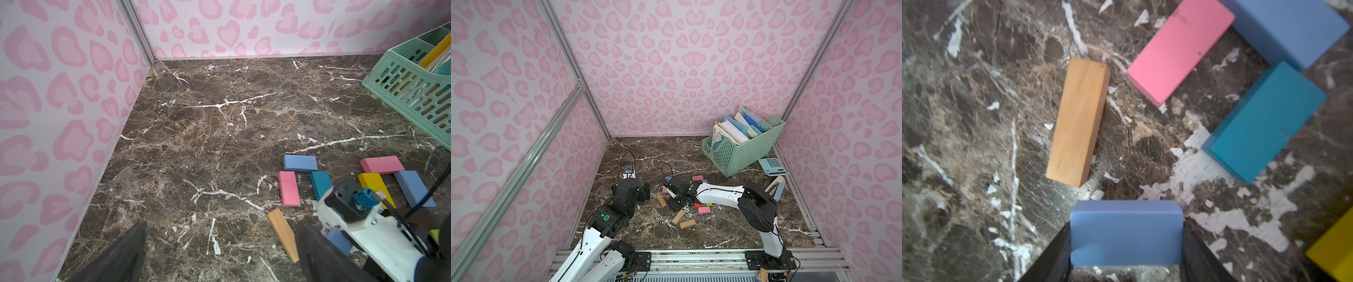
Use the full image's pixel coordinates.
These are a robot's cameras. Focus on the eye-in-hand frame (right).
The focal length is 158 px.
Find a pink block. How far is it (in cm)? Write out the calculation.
Pixel: (1177, 51)
Opposite edges: (1159, 29), (1198, 63)
Span in the image = sqrt((1198 - 1159)^2 + (63 - 29)^2) = 52 px
Actual span: about 2.9 cm
Distance = focal length * actual span / span in the image = 158 * 2.9 / 52 = 8.8 cm
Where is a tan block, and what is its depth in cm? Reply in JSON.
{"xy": [1079, 121], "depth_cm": 10.0}
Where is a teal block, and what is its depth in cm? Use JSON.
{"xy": [1266, 121], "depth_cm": 8.8}
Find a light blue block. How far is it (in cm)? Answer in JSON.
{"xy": [1127, 231], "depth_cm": 8.4}
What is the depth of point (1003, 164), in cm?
12.3
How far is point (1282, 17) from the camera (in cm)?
8.5
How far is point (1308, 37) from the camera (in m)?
0.084
